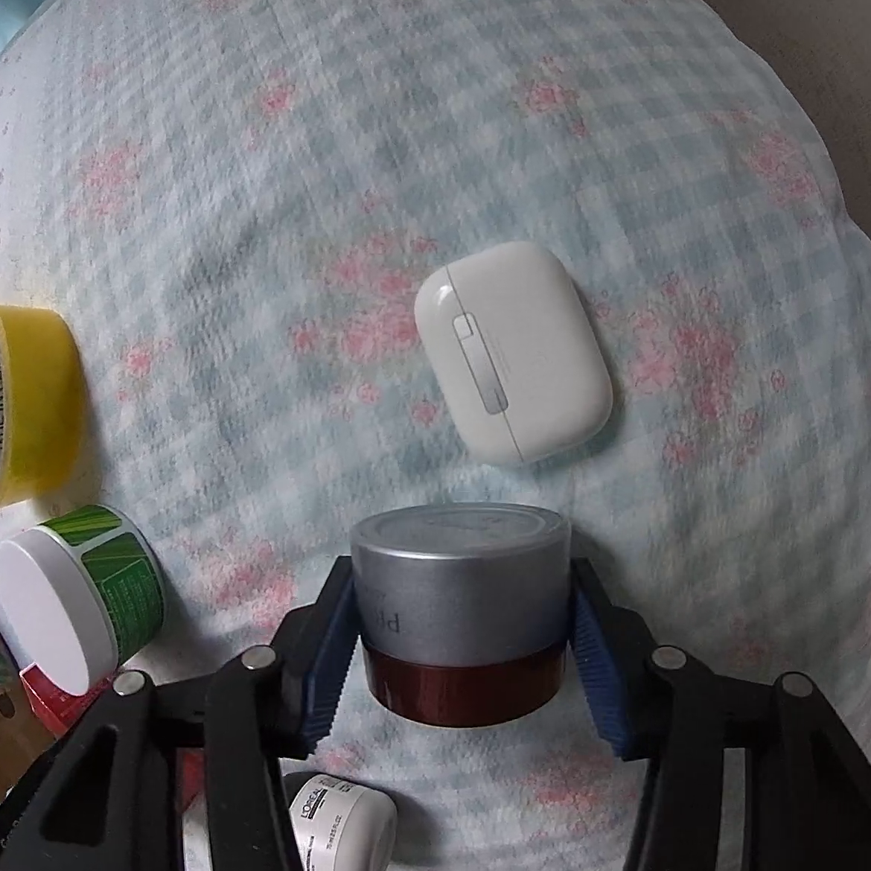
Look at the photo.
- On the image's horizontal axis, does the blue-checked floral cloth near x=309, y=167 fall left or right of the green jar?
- right
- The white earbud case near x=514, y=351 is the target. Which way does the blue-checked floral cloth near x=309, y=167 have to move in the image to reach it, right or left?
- right
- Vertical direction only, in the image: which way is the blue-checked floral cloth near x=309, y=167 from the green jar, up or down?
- up
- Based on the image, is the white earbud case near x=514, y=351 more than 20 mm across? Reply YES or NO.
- YES
